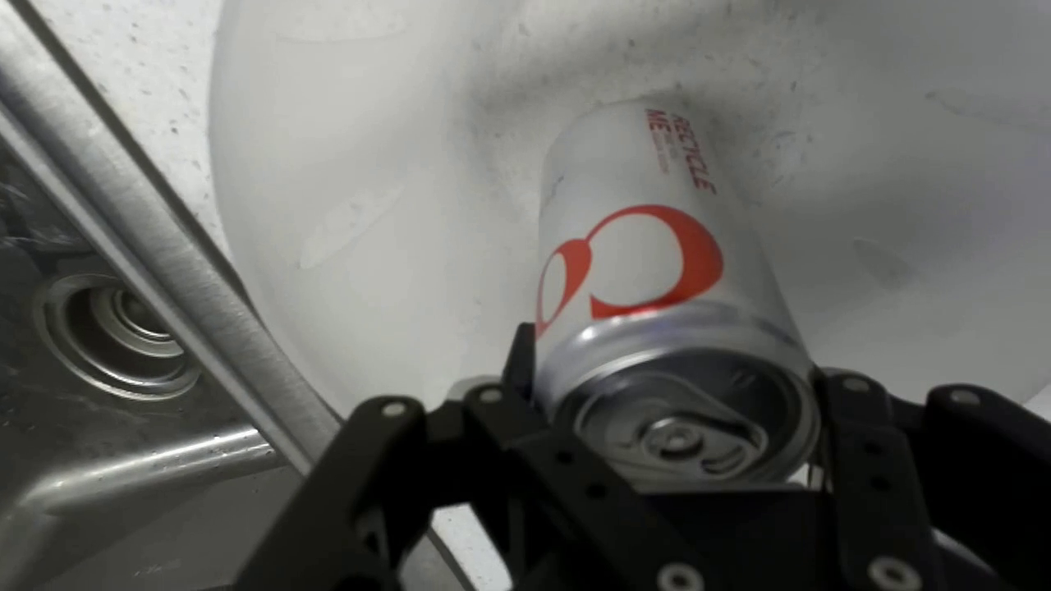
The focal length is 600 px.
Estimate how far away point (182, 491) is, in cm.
46.8
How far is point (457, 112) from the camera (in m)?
0.200
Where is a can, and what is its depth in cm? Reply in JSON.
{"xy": [676, 366], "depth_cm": 11.9}
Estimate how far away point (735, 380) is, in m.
0.120
